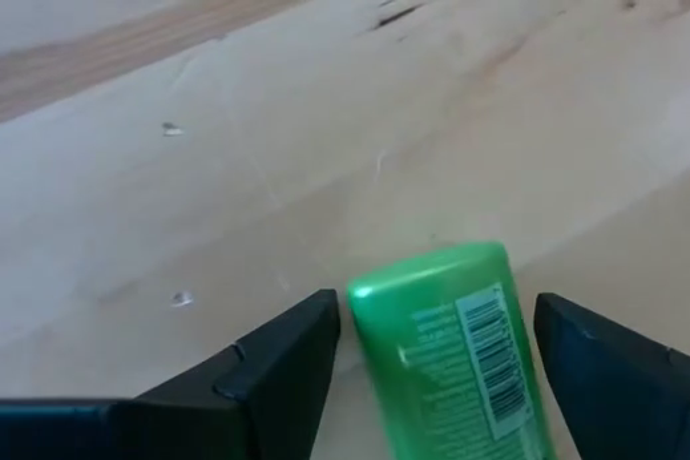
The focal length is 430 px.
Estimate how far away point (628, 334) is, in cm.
8.0
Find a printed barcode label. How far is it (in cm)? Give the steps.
Pixel: (483, 313)
Opposite edges: (477, 291), (515, 430)
Apparent size = √((515 - 477)² + (430 - 291)²) = 144 px
Real size ≈ 3.0 cm
Depth = focal length · real size / apparent size = 430 · 3.0 / 144 = 9.0 cm
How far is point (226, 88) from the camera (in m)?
0.10
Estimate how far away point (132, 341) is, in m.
0.09
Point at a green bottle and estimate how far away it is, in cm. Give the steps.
Pixel: (436, 310)
Opposite edges: (376, 394), (529, 356)
Apparent size = √((529 - 376)² + (394 - 356)²) = 158 px
Real size ≈ 3.3 cm
Depth = focal length · real size / apparent size = 430 · 3.3 / 158 = 9.0 cm
